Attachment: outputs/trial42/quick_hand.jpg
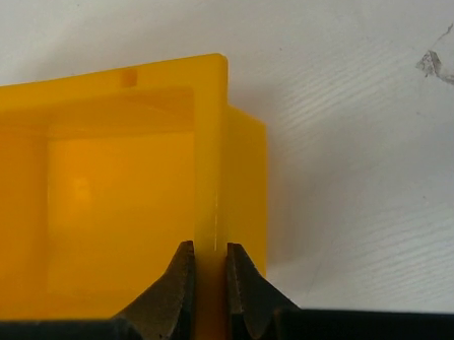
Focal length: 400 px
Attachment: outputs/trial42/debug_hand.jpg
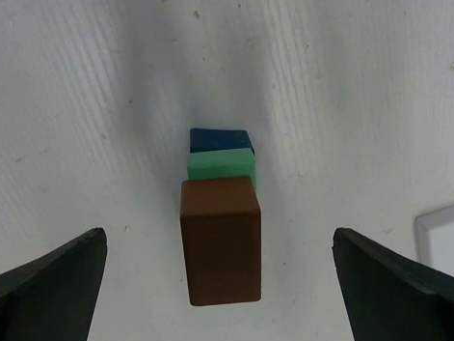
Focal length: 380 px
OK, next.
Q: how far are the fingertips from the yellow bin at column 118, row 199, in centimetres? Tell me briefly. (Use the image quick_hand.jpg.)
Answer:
9.3 cm, roughly.
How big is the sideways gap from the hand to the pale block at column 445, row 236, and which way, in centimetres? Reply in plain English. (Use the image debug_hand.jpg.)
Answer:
13.4 cm right to line up with the pale block at column 445, row 236.
